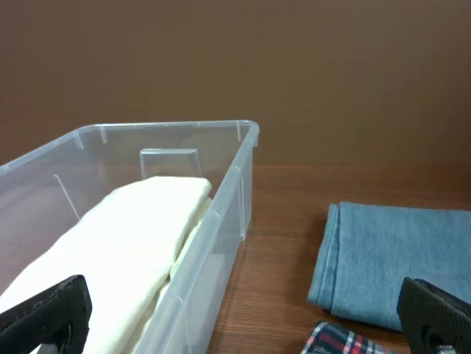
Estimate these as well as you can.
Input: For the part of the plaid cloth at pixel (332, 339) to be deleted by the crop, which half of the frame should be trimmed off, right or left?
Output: Right.
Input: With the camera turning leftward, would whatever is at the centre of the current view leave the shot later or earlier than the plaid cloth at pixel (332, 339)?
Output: Later.
